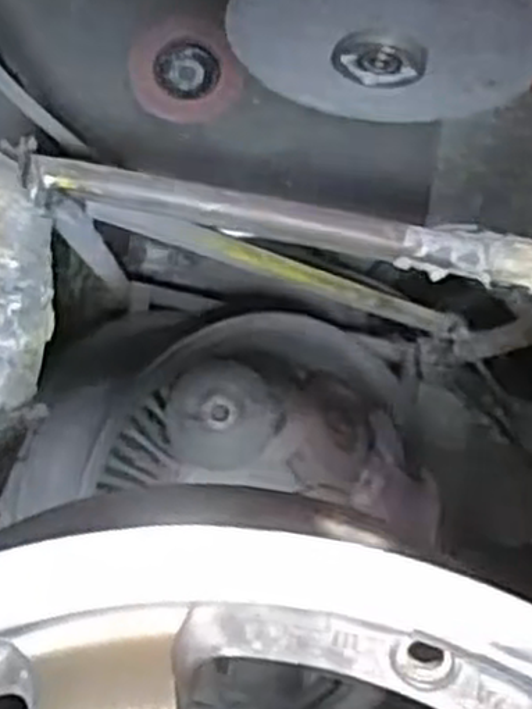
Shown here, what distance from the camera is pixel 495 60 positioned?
303mm

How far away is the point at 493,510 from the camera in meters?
1.096

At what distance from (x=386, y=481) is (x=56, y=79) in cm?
44.5

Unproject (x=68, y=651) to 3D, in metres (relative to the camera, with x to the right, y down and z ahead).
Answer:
(-0.058, 0.085, 0.308)

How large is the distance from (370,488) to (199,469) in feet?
0.506

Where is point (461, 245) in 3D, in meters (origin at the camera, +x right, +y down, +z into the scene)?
(0.094, -0.053, 0.493)

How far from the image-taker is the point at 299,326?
34.79 inches

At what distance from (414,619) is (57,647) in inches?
4.04

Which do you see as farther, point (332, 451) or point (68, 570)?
point (332, 451)

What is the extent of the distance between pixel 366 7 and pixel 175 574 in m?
0.169

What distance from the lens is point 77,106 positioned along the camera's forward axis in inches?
30.44

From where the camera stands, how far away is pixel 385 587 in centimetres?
29.4

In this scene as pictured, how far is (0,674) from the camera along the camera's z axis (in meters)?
0.316

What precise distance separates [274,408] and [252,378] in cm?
3.1

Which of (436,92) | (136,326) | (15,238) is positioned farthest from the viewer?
(136,326)

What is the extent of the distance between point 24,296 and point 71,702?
223mm

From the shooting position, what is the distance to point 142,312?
39.03 inches

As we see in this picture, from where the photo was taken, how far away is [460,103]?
33.0 cm

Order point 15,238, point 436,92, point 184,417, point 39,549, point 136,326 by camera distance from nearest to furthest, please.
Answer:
point 39,549
point 436,92
point 15,238
point 184,417
point 136,326

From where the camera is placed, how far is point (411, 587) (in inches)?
11.53

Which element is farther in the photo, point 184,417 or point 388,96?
point 184,417

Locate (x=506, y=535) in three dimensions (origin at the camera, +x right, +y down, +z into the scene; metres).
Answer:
(0.239, 0.176, 1.085)
